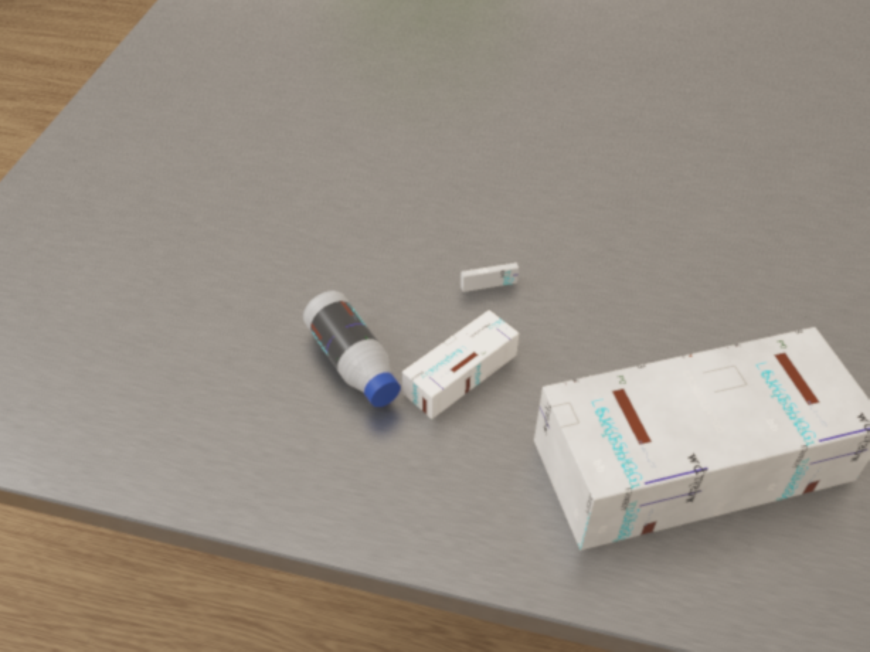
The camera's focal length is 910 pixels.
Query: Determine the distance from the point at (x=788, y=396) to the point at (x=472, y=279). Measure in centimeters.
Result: 31.2 cm
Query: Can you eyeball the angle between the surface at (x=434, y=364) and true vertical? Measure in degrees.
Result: 90°
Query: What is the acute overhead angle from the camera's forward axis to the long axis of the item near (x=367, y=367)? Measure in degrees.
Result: 33°
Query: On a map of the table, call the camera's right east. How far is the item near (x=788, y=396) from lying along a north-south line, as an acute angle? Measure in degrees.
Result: 74°
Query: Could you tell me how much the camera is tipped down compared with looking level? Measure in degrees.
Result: 49°
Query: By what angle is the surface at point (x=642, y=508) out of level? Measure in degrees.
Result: 90°
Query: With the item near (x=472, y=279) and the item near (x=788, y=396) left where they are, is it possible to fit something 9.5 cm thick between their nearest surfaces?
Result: Yes
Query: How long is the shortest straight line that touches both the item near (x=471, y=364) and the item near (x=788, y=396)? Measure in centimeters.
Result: 7.6 cm
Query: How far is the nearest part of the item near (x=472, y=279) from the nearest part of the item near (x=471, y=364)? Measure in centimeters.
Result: 5.7 cm
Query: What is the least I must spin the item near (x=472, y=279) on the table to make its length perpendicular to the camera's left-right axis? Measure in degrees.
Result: 76°
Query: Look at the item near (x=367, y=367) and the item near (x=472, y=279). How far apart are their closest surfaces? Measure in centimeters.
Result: 11.3 cm
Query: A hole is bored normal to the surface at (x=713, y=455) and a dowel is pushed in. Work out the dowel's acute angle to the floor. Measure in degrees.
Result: 90°
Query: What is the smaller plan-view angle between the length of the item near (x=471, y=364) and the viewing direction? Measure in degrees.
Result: 46°
